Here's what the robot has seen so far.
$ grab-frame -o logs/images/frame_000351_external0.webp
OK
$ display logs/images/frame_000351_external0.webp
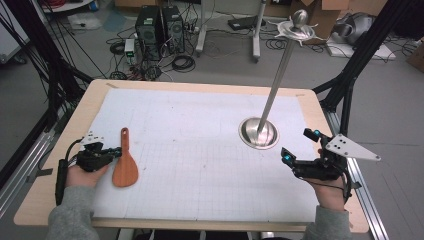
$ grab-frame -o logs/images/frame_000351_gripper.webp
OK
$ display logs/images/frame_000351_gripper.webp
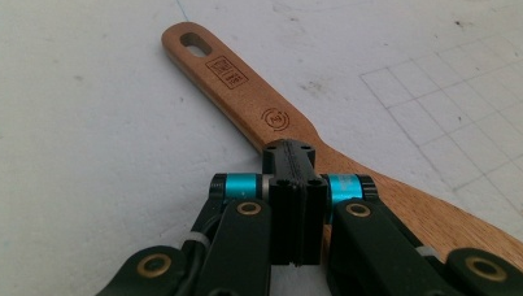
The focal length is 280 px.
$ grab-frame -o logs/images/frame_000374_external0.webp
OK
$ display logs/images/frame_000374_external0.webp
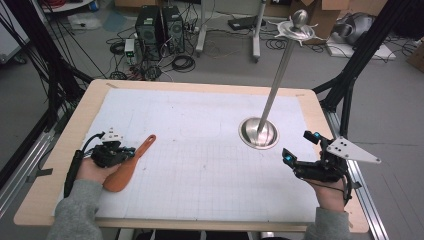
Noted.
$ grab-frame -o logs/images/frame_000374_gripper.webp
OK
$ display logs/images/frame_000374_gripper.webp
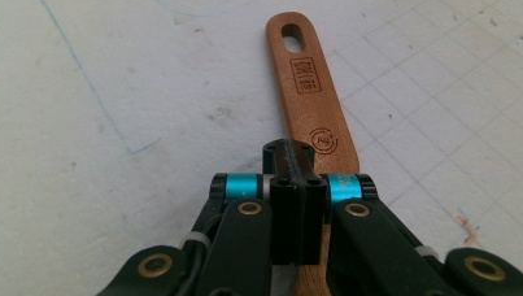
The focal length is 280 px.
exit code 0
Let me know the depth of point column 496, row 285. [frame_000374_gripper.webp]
4.9 cm.
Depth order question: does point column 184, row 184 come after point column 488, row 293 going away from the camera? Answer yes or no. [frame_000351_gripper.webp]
Yes.
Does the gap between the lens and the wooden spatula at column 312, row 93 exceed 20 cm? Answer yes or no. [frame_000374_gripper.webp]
No.
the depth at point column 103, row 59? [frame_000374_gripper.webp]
13.9 cm.
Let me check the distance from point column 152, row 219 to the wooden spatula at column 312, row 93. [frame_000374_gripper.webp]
8.3 cm.
